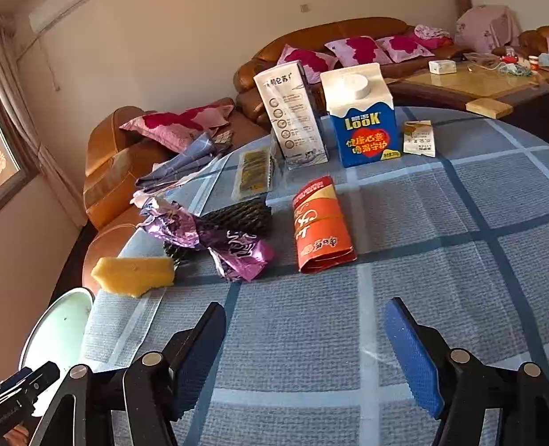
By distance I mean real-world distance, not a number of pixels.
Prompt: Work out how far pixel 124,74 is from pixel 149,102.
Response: 40.4 cm

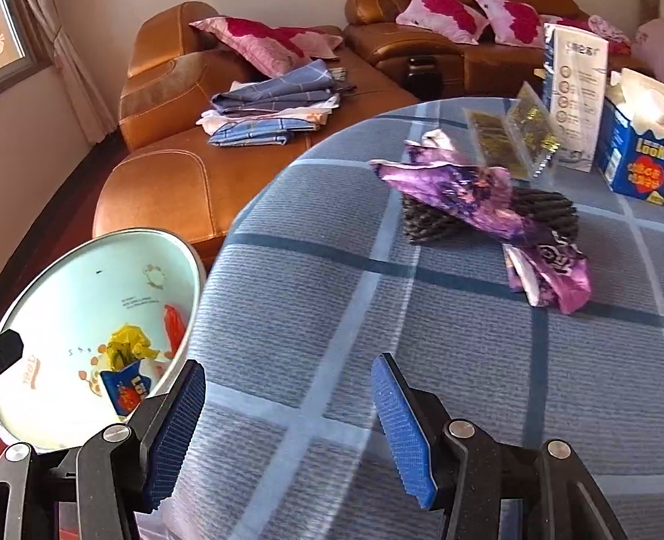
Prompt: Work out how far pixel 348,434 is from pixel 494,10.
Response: 253.1 cm

